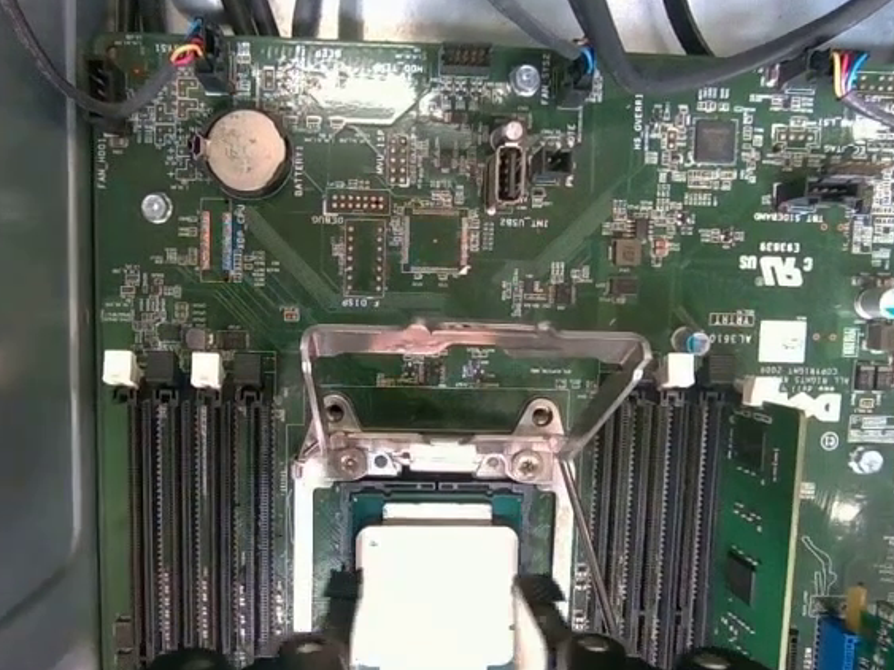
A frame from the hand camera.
To grasp the round coin battery at (245, 150), what opening width is needed? Report lengths in millimeters. Return JSON. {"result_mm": 24}
If I'm looking through this camera, how far away is the socket at (324, 516)? Report lengths in millimeters. Return JSON. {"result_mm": 170}
How much distance lies between the round coin battery at (245, 150) and the socket at (324, 516), point to point? Report lengths in millimeters. Return JSON. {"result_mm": 98}
How far off is the round coin battery at (245, 150) from whoever took this picture? Report lengths in millimeters. Return JSON. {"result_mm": 157}
depth of the cpu at (437, 596)
Report lengths in millimeters. Return JSON. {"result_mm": 166}
Depth estimate for the shiny steel load plate at (470, 345), please. Report lengths in millimeters. Return JSON. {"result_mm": 171}
